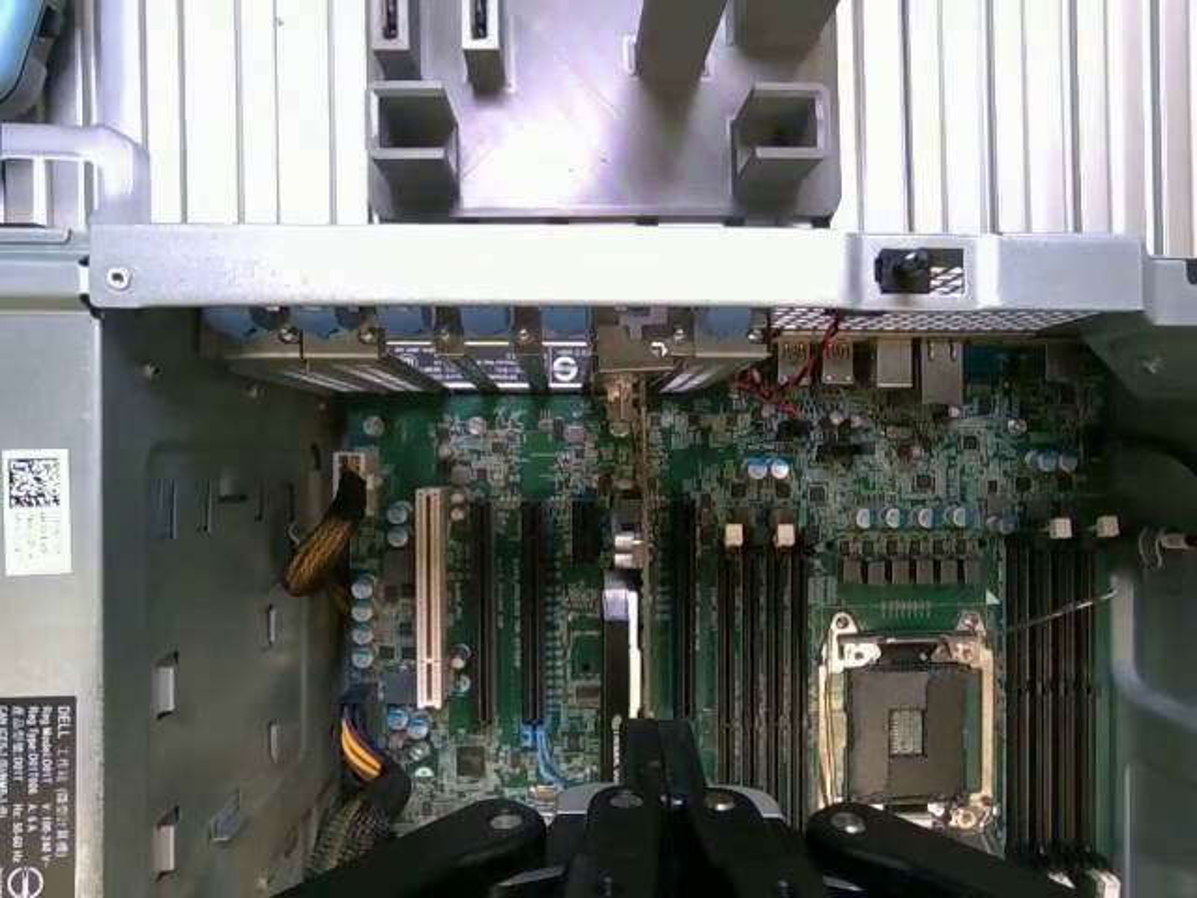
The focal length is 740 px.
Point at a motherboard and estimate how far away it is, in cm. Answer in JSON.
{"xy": [825, 579], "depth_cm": 30.7}
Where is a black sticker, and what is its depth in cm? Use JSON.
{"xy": [34, 724], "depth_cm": 15.0}
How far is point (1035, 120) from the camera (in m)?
0.339
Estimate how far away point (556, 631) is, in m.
0.302
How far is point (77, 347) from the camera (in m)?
0.150
